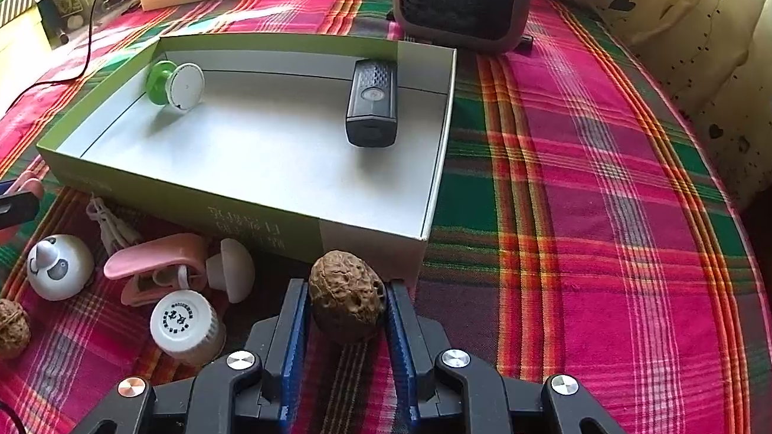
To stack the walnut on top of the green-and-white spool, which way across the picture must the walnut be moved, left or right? Left
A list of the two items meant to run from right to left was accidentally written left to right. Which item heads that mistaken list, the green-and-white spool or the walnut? The green-and-white spool
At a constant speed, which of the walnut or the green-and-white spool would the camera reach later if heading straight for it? The green-and-white spool
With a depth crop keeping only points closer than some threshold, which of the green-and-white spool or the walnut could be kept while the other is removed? The walnut
